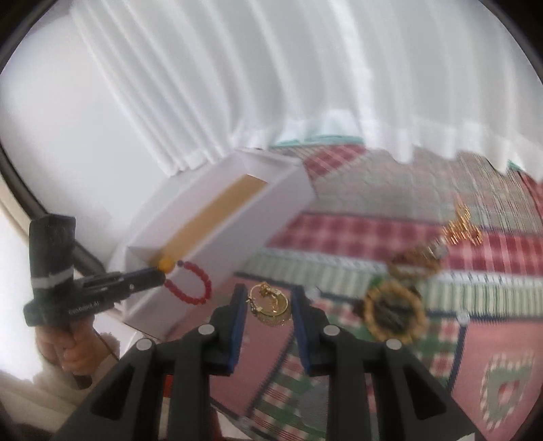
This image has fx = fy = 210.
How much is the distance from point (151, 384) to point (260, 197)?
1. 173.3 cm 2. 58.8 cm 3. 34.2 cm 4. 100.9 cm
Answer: 3
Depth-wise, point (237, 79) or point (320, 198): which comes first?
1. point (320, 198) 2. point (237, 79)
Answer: 1
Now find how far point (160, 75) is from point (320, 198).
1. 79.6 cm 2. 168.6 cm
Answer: 1
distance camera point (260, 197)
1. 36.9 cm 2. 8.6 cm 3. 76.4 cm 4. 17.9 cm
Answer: 1
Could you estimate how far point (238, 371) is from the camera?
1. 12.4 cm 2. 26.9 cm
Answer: 2
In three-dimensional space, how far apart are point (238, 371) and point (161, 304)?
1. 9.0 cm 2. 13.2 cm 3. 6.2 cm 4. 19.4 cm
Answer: 4
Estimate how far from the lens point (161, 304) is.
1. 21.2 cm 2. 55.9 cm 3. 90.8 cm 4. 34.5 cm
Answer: 4
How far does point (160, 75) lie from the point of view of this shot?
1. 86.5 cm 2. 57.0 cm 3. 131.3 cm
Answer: 2
